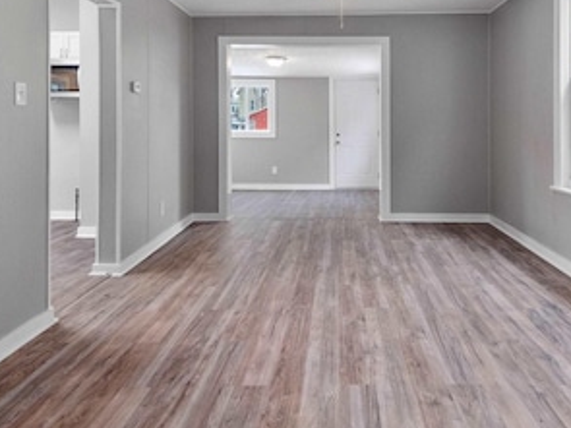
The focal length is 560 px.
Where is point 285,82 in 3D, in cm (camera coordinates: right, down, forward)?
(2, -248, 1029)

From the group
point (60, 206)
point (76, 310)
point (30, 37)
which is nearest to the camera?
point (30, 37)

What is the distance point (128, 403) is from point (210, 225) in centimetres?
416

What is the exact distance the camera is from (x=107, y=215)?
4.53m

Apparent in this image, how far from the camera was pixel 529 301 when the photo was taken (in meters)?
3.61

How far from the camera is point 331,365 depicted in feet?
9.13

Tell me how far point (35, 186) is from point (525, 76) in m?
4.11

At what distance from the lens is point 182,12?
6047 millimetres

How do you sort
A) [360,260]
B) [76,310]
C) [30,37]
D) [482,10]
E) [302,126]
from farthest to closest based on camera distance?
[302,126] > [482,10] > [360,260] > [76,310] > [30,37]

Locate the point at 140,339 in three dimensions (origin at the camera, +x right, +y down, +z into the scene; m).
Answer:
(-0.75, 0.64, 3.23)

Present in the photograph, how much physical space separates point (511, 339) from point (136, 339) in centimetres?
199

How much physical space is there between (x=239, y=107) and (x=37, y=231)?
755 centimetres

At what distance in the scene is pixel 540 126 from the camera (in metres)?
4.63

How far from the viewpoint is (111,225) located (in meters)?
4.52

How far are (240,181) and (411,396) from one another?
8.41m

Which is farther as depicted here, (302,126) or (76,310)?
(302,126)

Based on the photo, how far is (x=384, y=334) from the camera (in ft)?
10.3

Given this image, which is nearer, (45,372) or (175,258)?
(45,372)

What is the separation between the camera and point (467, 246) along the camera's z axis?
519cm

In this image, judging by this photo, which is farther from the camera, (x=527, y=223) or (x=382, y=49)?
(x=382, y=49)

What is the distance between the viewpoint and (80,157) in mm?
6576

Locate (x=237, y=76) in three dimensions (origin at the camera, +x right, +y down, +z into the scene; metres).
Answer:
(-0.88, -2.61, 10.40)

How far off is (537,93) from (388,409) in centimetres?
344
